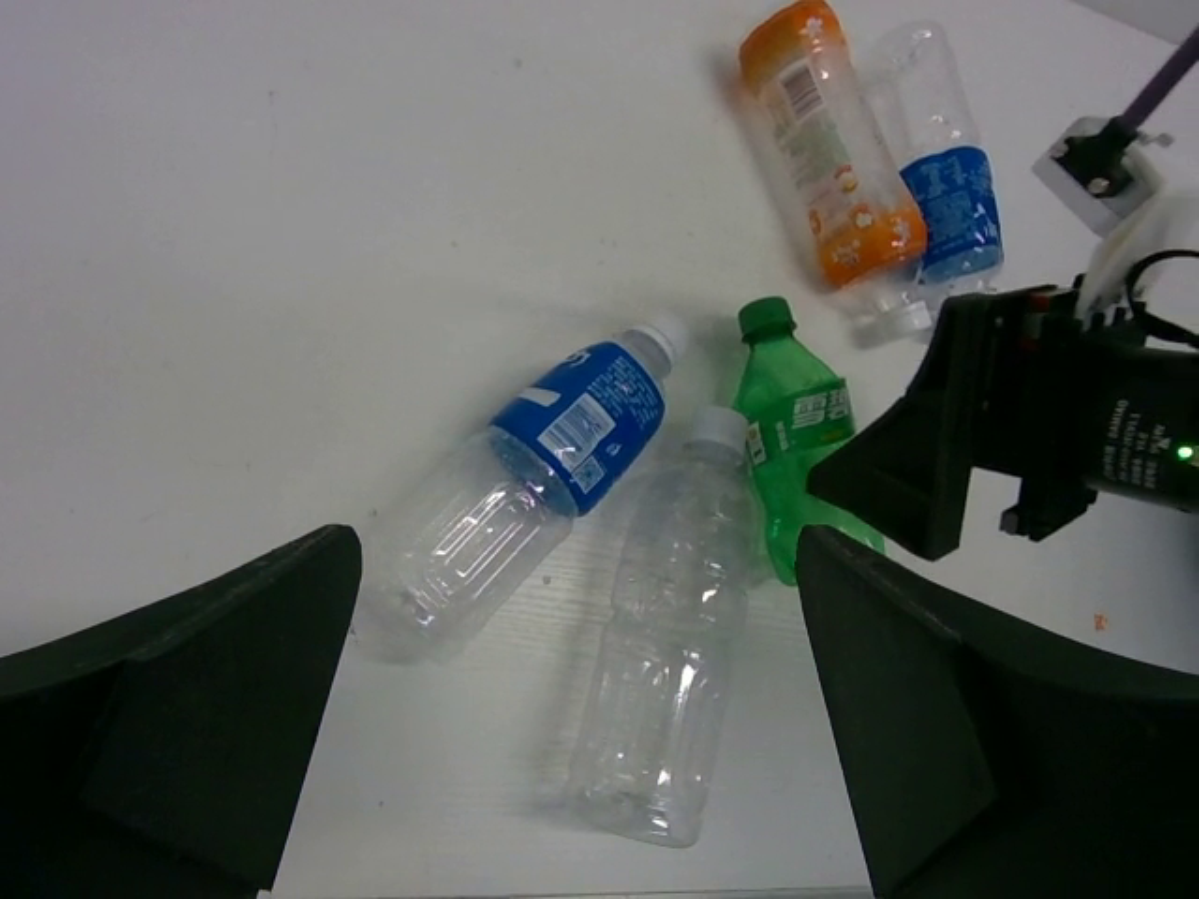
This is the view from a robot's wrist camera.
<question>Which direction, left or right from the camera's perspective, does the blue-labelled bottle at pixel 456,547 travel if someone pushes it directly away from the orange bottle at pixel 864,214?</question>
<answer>left</answer>
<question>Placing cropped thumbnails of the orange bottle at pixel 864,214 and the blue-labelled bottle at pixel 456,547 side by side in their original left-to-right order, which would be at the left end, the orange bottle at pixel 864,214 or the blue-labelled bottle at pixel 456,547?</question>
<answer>the blue-labelled bottle</answer>
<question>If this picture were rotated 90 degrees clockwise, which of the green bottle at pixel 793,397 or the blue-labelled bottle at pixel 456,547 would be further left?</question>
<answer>the blue-labelled bottle</answer>
